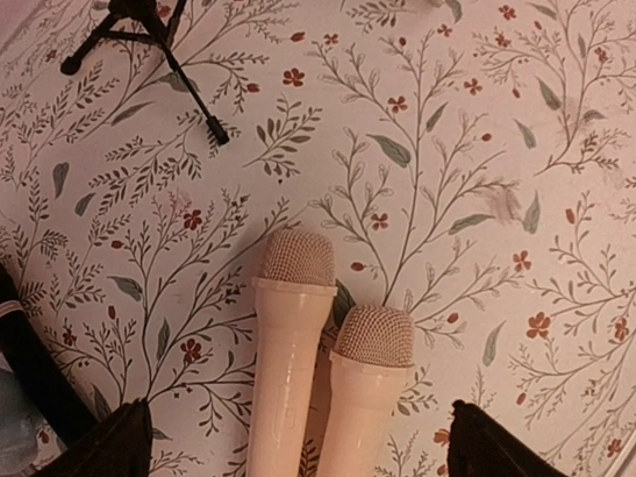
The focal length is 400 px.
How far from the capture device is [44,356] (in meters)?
0.24

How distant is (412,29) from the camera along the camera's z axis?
0.918 ft

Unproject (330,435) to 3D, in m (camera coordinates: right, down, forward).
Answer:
(0.008, 0.113, 0.209)

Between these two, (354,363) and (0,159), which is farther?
(0,159)

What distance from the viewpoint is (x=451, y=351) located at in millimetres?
242

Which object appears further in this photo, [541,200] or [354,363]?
[541,200]

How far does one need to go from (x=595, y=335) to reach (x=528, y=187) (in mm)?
120

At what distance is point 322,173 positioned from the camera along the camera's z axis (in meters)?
0.27

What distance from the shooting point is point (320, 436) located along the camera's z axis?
238 millimetres

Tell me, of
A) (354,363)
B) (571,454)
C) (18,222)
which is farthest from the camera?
(18,222)

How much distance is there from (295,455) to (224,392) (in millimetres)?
66

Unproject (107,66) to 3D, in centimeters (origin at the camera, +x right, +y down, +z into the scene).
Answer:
(-18.6, -15.2, 29.5)

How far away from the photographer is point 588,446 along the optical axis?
221 millimetres

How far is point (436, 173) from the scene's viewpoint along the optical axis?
0.26 metres

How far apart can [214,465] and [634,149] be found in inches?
15.99

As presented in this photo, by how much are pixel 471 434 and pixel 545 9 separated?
361mm

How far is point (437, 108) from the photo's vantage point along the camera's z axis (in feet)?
0.88

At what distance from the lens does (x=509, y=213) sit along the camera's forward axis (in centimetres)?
25.3

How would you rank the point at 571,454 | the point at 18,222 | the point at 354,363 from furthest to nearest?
the point at 18,222, the point at 571,454, the point at 354,363

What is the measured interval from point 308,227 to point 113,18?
216 mm

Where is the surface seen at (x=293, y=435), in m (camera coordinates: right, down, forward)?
(-0.013, 0.115, 0.211)

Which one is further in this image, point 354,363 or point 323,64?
point 323,64

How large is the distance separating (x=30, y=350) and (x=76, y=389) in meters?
0.05
